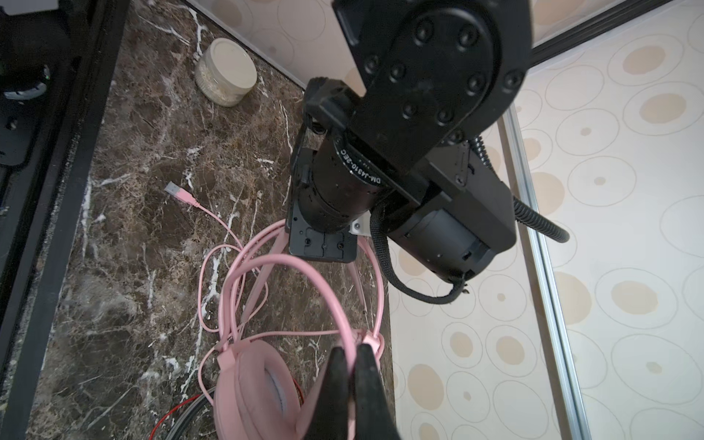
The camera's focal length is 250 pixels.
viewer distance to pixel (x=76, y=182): 30cm
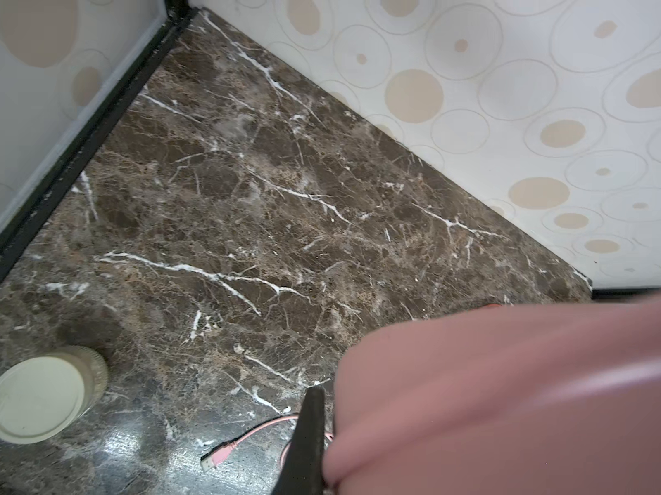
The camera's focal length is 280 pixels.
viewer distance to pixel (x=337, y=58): 49cm
